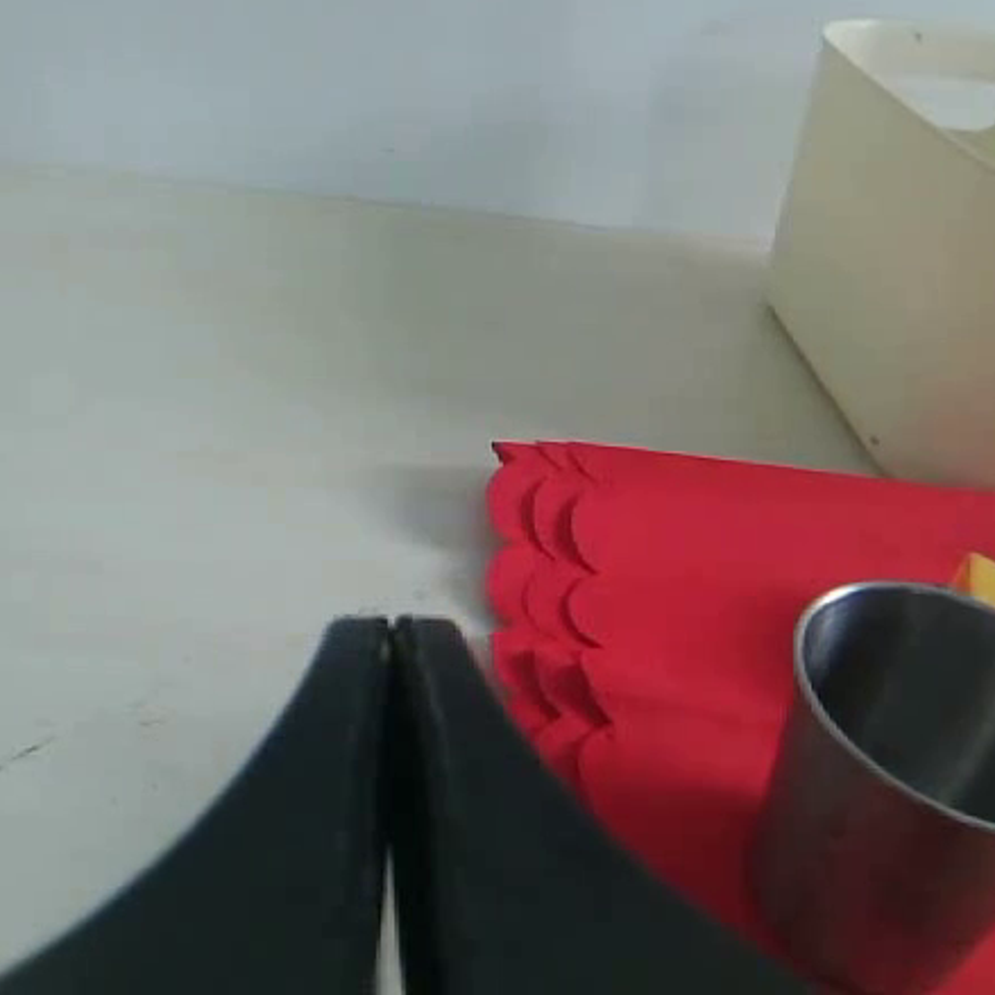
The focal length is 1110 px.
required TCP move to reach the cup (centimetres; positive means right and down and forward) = +13.1, +9.8, +12.1
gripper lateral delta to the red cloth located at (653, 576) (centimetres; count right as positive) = +8.6
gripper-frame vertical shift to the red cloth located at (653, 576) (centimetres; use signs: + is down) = +11.3
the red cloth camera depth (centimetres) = 37.0
